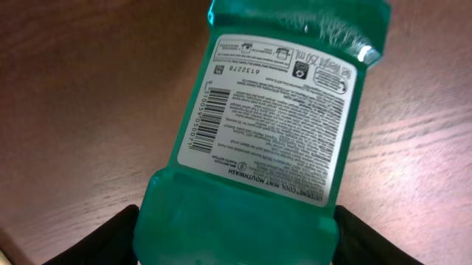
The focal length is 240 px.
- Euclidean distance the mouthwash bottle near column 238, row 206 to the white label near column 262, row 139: 2.3 centimeters
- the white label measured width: 5.3 centimeters
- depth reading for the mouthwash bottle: 7.2 centimeters
